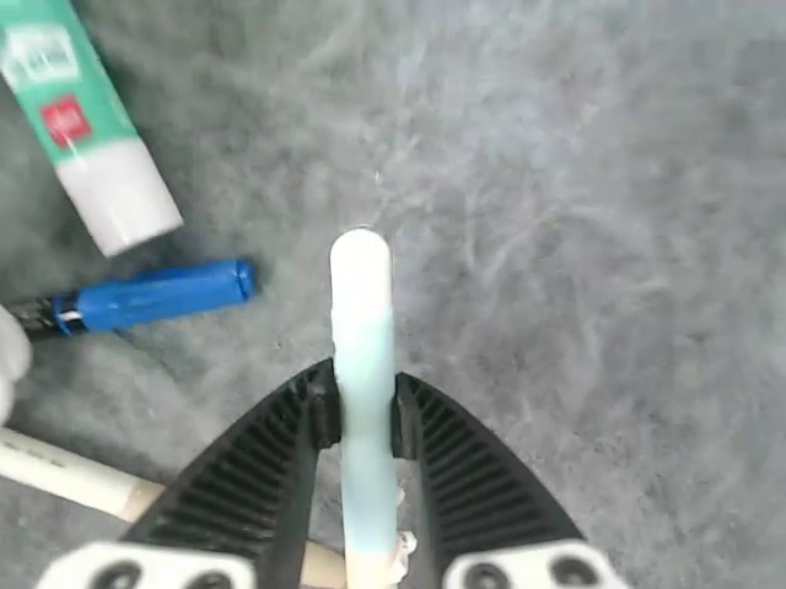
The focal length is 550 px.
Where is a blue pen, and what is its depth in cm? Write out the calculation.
Pixel: (155, 298)
Edges: (130, 279), (139, 323)
Size in the image = √((139 − 130)² + (323 − 279)²) = 45 px
Real size ≈ 1.1 cm
Distance from the camera = focal length × real size ÷ size in the image = 550 × 1.1 ÷ 45 = 13.4 cm
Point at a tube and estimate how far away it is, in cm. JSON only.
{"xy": [86, 134], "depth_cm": 11.9}
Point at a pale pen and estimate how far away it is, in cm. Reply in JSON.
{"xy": [364, 308], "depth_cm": 10.8}
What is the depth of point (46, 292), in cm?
14.4
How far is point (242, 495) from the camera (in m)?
0.09
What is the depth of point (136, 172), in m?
0.12
